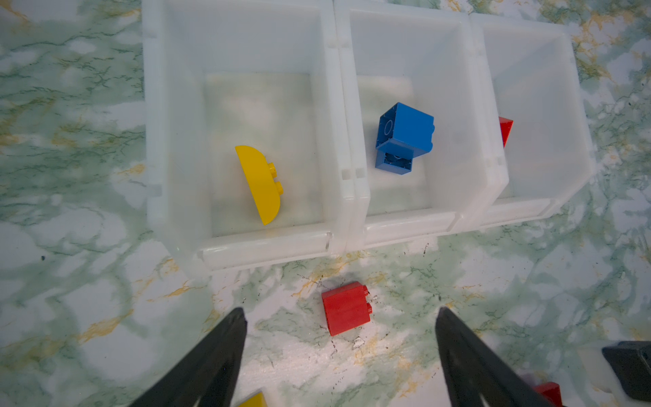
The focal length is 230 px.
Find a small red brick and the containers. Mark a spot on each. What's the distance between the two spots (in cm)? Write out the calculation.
Small red brick: at (347, 308), depth ≈ 20.8 cm
Containers: at (338, 105), depth ≈ 16.0 cm
Offset across the image ≈ 15.6 cm
Depth offset = 20.8 - 16.0 = 4.8 cm
Total distance = √(offset across the image² + depth offset²) = √(15.6² + 4.8²) = 16.3 cm
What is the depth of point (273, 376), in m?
0.202
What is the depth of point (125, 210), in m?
0.190
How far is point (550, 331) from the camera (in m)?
0.276
